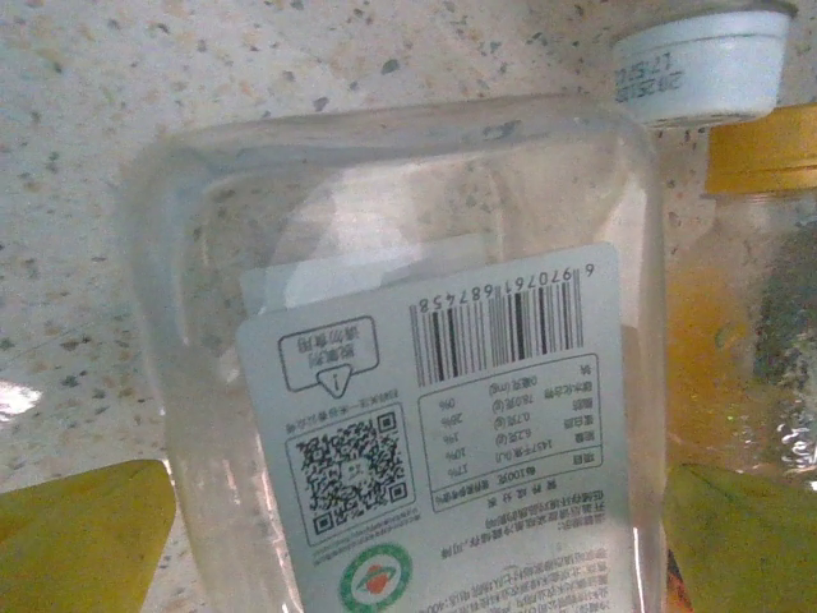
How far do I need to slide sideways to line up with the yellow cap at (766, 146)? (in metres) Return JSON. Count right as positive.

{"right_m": 0.075}

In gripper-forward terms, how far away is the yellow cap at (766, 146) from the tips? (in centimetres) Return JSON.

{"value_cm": 4.4}

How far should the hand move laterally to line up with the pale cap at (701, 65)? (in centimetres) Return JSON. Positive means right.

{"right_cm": 5.2}

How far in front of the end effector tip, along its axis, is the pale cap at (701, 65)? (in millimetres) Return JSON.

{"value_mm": 33}

